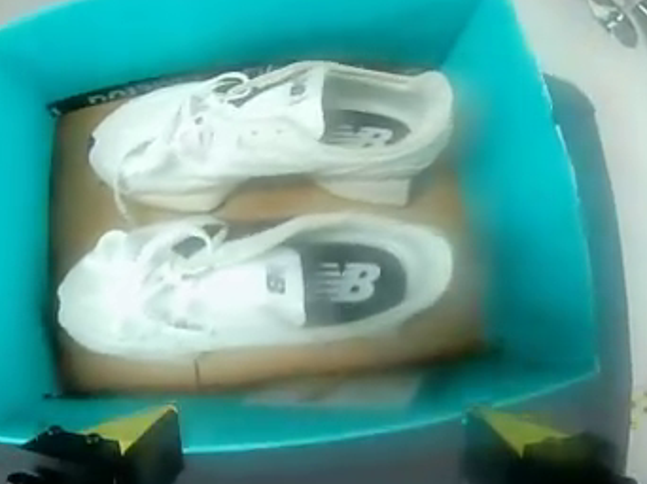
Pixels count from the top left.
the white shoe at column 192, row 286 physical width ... 0.069 m
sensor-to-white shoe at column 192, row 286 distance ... 0.238 m
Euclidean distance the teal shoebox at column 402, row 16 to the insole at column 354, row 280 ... 0.213 m
